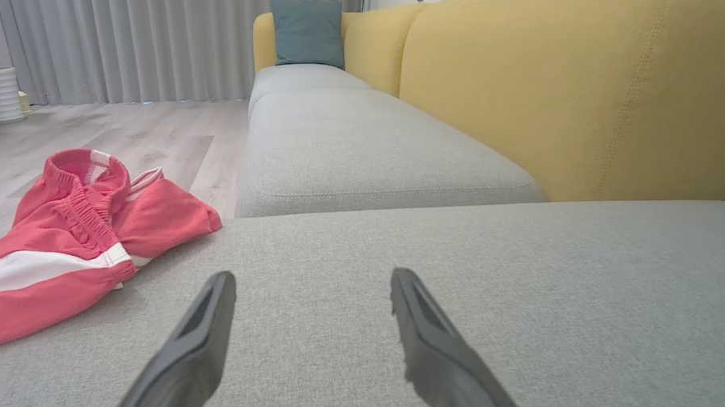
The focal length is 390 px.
In this image, the spot at pixel 316,280 is behind the spot at pixel 383,338 by roughly 0.062 m.
The spot at pixel 336,263 sits 0.368 m from the camera.
Relative to the camera, the spot at pixel 283,190 sits at a depth of 0.664 m.
In camera coordinates, the spot at pixel 41,359 has a depth of 0.240 m.
